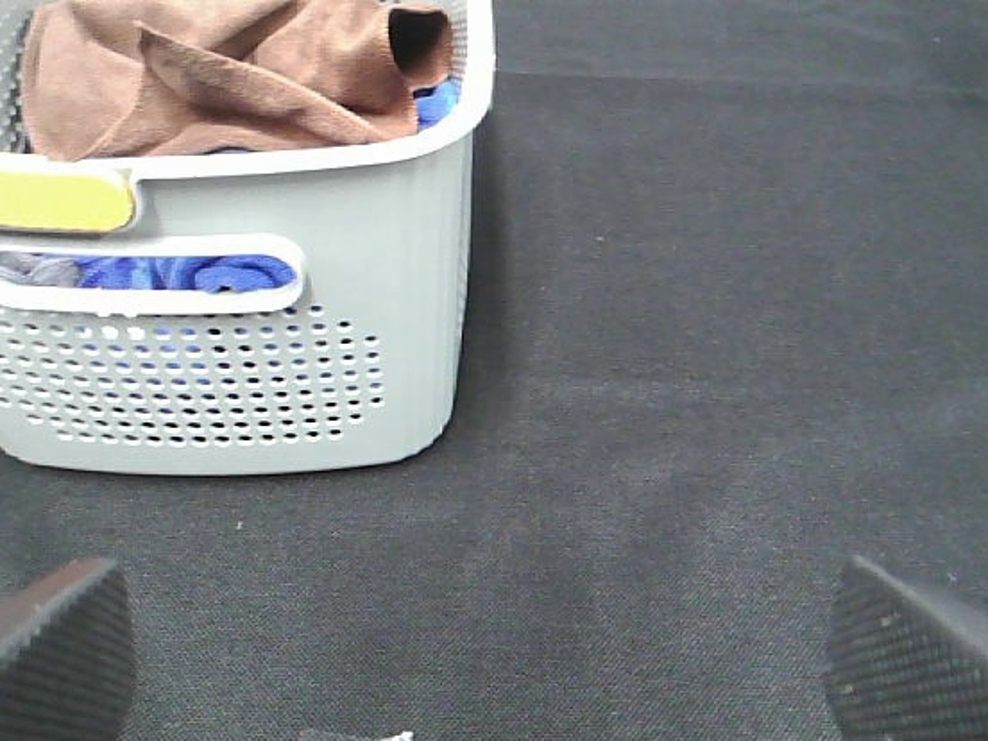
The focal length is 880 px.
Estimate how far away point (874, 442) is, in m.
0.460
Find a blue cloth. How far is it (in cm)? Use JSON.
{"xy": [181, 274], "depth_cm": 32.8}
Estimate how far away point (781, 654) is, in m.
0.382
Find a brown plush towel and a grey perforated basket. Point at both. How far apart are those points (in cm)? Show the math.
Brown plush towel: pixel (221, 81), depth ≈ 43.9 cm
Grey perforated basket: pixel (221, 385), depth ≈ 37.5 cm
Difference across the image ≈ 15.2 cm
Depth difference = 43.9 - 37.5 = 6.4 cm
Straight-line distance = √(difference across the image² + depth difference²) = √(15.2² + 6.4²) = 16.5 cm
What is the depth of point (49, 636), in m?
0.098
